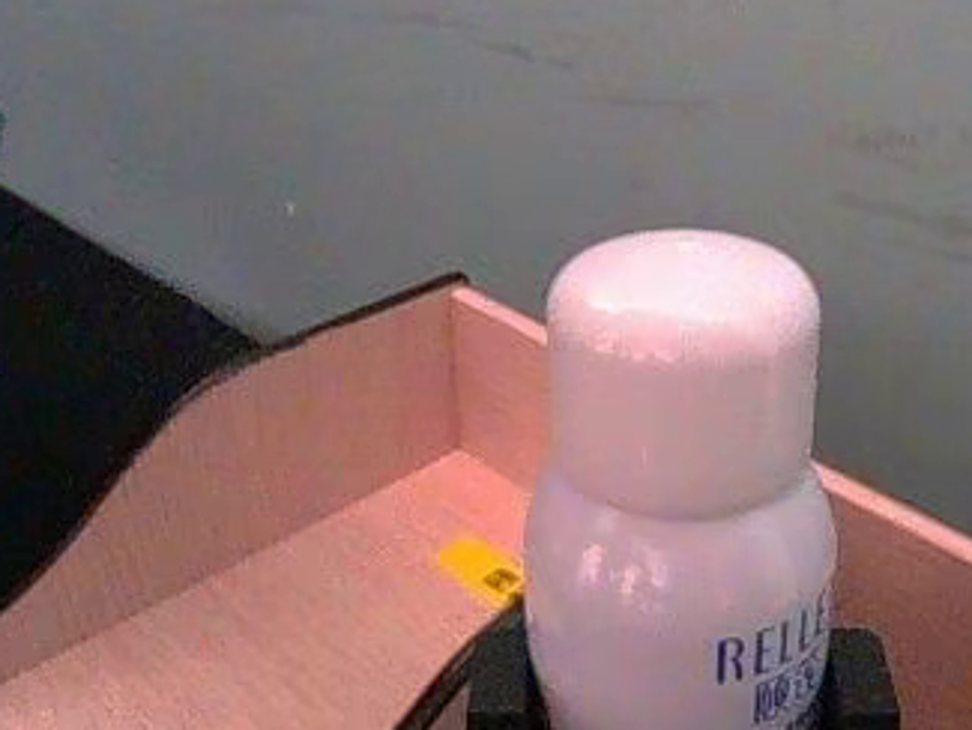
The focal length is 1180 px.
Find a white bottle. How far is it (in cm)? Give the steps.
Position in the image: (680, 534)
Opposite edges: (530, 580), (829, 580)
Size in pixels = 829 - 530 = 299 px
Actual size ~ 3.6 cm
Depth = focal length * actual size / size in pixels = 1180 * 3.6 / 299 = 14.2 cm
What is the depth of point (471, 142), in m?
0.43
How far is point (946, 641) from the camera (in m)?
0.24
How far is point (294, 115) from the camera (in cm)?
50.0
